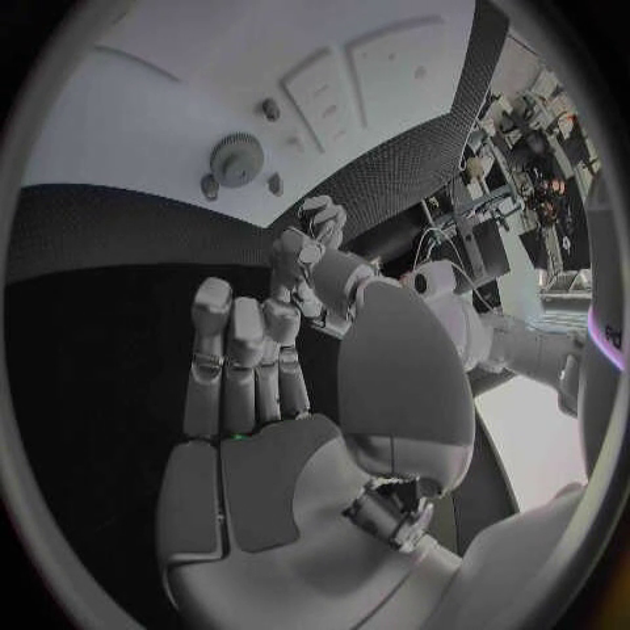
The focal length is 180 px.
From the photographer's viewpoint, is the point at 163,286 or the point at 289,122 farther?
the point at 163,286

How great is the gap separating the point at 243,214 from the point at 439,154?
425 millimetres

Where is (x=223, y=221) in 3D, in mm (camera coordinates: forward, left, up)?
(259, 144, 124)

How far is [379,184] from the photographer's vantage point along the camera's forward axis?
0.34 meters

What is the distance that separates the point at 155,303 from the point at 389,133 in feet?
1.52

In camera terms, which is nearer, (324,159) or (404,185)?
(324,159)

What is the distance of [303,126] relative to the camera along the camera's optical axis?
0.16 metres

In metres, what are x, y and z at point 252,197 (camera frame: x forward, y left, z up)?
(0.239, 0.087, 0.142)

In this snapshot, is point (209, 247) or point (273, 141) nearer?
point (273, 141)

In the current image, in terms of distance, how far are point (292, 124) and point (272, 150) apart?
37 mm

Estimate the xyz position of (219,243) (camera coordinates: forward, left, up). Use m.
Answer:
(0.312, 0.178, 0.112)

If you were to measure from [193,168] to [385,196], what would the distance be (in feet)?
1.43

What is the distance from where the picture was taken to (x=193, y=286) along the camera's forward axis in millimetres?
344

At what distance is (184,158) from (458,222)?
128.4cm

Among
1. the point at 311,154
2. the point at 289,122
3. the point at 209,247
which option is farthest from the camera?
the point at 209,247

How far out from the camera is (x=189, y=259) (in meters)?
0.30

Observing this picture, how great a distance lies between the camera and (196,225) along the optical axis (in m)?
0.23

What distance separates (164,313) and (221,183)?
0.791 feet

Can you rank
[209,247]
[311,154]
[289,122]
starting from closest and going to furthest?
[289,122] < [311,154] < [209,247]

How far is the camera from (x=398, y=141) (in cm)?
22.2

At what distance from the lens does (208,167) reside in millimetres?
154

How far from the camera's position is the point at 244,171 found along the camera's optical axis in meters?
0.16

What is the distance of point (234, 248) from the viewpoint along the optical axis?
14.18 inches
